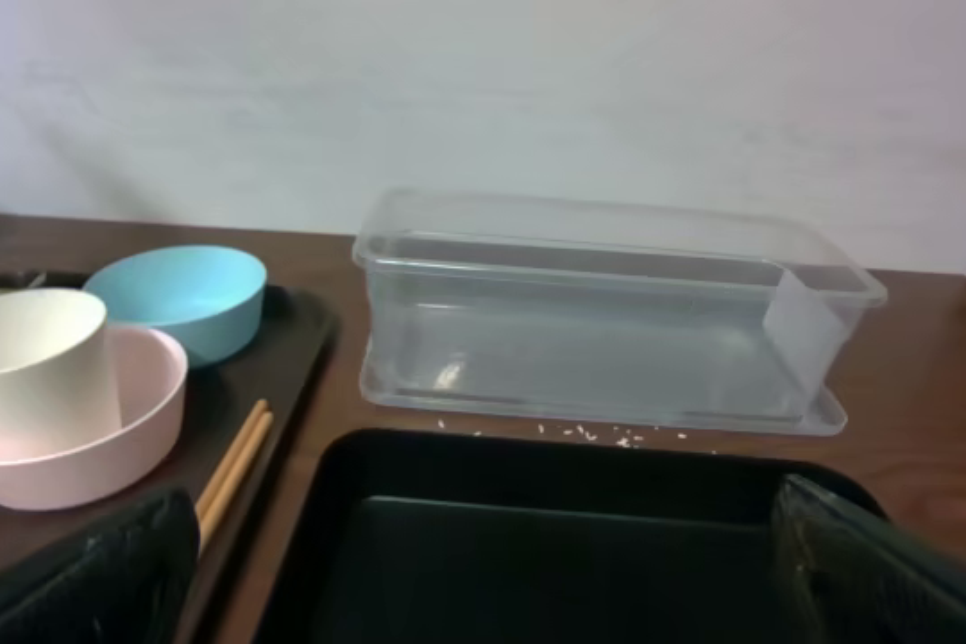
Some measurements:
If a tool sits on the right side of the cup in the camera's view and pushes it sideways, will the cup move away from the gripper? yes
Relative to the cup, is steering to the right a move toward or away from it? away from
When the blue bowl near [183, 288] is dragged toward the photo's centre, which side of it trails, left or right? left
